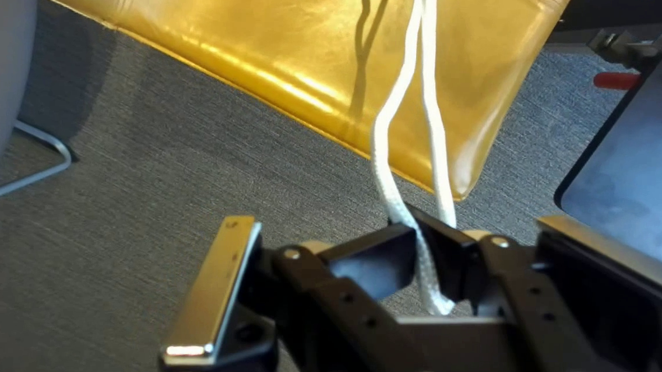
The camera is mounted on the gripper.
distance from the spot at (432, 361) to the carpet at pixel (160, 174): 1.4 m.
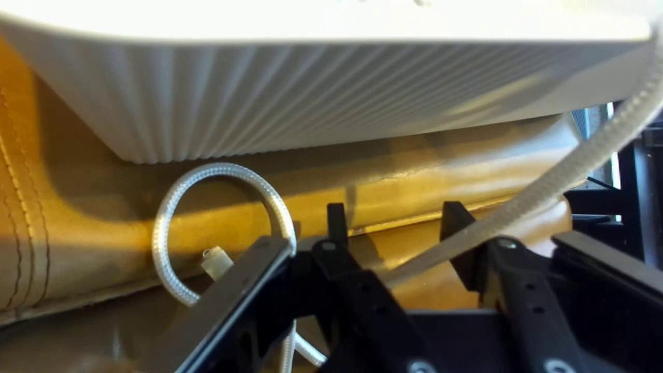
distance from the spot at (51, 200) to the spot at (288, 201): 0.1 m.
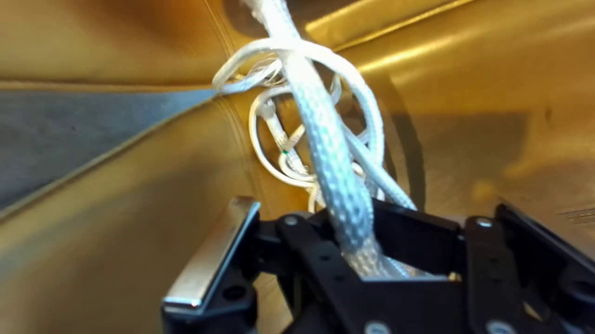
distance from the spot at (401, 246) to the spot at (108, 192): 0.2 m.
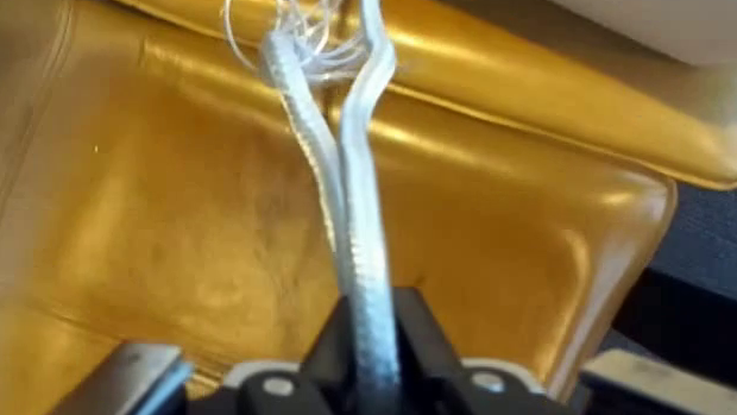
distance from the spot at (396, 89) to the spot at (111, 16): 0.2 m.
